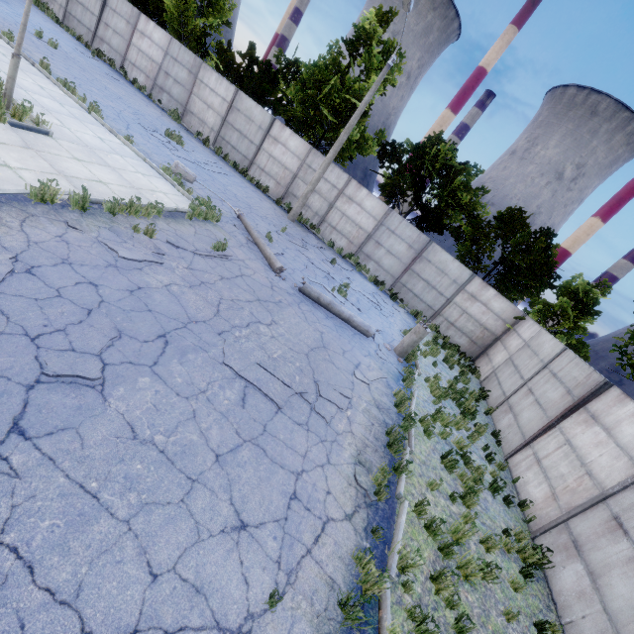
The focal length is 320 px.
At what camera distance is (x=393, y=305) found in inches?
677

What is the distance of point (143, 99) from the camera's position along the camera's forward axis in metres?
19.1

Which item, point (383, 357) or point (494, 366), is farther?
point (494, 366)

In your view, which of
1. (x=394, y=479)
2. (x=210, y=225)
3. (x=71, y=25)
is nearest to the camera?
(x=394, y=479)

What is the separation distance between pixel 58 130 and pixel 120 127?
13.5 ft

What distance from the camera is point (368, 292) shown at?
1588 centimetres

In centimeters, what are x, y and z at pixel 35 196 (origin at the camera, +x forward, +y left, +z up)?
(600, 533, 228)

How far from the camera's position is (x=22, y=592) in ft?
8.08

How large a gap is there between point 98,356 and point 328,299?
714cm

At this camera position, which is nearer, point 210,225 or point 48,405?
point 48,405

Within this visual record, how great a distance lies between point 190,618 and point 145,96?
2595cm

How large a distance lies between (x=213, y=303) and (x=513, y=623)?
788cm

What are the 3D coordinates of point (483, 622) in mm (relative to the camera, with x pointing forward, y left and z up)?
(4848, -2553, -4673)

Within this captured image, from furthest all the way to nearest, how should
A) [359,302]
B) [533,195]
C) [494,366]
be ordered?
[533,195] → [494,366] → [359,302]

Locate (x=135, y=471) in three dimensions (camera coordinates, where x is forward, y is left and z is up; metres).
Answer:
(3.58, 2.05, -1.74)

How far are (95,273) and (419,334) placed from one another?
9330 millimetres

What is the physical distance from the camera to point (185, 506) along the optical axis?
361cm

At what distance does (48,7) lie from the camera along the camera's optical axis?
21.7 m

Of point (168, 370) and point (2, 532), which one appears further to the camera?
point (168, 370)

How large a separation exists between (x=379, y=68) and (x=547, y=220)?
238 feet

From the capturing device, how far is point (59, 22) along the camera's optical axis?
20.8 m

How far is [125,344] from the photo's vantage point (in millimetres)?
4809

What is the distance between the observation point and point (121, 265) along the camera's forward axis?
6.14 m
